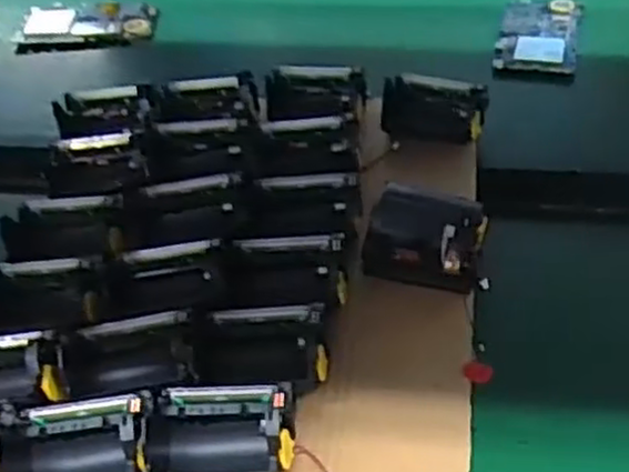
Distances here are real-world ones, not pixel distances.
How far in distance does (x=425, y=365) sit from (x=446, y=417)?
0.035 metres

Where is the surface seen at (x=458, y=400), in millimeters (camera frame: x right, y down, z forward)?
(79, 90, 431)

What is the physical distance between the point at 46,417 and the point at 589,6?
0.583m

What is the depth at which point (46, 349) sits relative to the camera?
0.424 m

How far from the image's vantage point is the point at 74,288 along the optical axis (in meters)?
0.470

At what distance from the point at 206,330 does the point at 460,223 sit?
6.29 inches

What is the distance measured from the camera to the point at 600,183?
0.506 m

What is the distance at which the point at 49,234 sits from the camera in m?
0.531

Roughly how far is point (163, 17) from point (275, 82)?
0.720 feet

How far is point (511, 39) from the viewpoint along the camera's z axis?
696mm

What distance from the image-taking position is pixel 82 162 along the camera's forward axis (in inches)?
22.65

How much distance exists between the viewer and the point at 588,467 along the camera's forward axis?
1.308 feet

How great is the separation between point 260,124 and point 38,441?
0.848ft

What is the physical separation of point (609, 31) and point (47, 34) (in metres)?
0.492

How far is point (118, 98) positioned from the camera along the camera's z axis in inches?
24.97

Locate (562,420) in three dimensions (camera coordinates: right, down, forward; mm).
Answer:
(134, 99, 420)

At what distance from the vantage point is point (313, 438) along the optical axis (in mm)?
414

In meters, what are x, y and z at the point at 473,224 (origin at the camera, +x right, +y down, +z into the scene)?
(0.094, -0.006, 0.473)
